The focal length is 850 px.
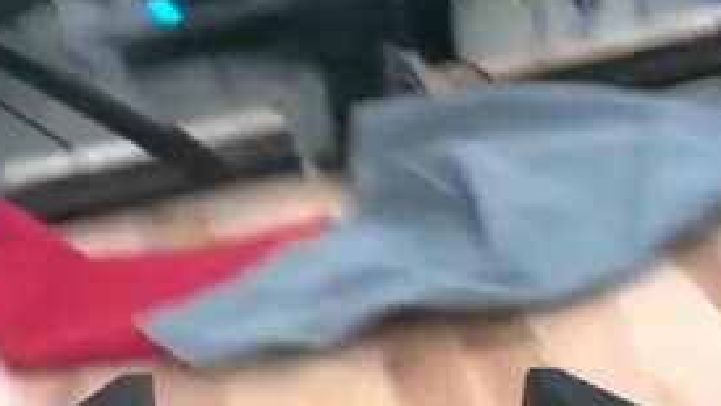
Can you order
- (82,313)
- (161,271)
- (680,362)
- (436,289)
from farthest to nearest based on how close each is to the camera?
1. (161,271)
2. (82,313)
3. (436,289)
4. (680,362)

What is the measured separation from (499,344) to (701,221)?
15.7 centimetres

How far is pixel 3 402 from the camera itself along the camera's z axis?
1.593 ft

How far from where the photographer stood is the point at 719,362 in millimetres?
427

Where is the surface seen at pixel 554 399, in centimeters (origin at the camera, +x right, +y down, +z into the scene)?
(2.2, 2.2, 9.8)

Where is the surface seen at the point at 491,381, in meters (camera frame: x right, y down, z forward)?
(0.065, 0.091, 0.439)

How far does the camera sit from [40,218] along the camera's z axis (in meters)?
0.697

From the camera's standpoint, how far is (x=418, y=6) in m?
1.148

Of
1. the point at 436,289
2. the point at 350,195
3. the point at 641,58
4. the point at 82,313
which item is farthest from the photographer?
the point at 641,58

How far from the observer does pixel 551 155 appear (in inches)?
23.28

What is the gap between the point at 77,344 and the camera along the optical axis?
509mm

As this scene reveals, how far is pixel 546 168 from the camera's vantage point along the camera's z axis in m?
0.580

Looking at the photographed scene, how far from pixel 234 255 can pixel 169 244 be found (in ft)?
0.242

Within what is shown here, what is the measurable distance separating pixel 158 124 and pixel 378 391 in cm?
34.2

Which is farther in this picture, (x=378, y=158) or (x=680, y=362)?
(x=378, y=158)

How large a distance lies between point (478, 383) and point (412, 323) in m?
0.068

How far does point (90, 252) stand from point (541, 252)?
345 mm

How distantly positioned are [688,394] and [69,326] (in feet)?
1.181

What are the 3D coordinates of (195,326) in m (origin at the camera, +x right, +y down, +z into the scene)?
(-0.100, 0.074, 0.501)

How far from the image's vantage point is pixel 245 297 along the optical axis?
52.6 cm

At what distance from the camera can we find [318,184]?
689 mm

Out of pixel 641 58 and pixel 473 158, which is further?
pixel 641 58
